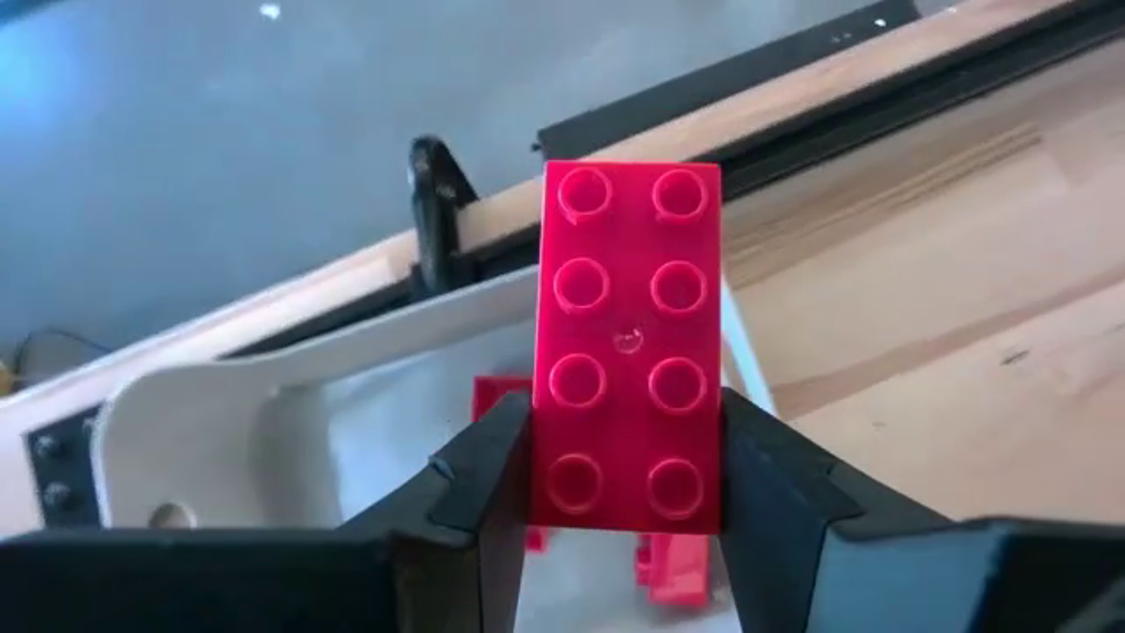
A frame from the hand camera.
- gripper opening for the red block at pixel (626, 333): 3 centimetres.
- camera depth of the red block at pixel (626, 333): 10 centimetres.
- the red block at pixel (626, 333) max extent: 6 centimetres.
